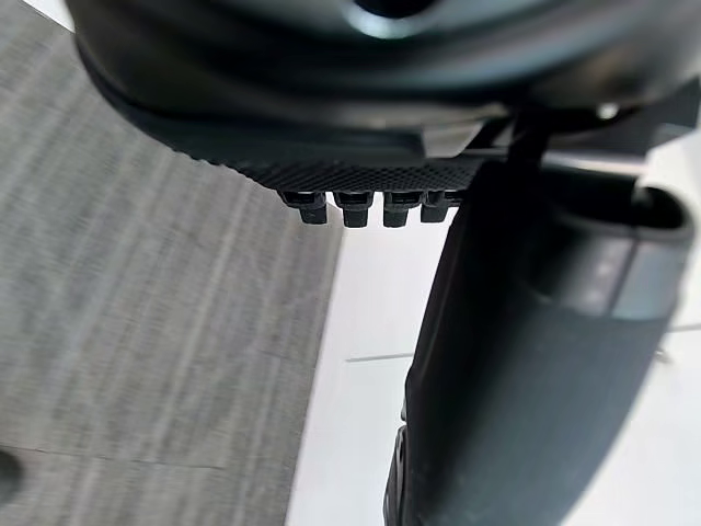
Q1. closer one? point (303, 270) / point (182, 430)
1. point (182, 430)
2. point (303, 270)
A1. 1.

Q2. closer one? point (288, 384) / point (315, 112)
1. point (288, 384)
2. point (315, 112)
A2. 2.

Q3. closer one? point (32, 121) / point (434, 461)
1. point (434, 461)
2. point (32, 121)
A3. 1.

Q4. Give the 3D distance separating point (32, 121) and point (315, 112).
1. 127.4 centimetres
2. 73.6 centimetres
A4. 2.

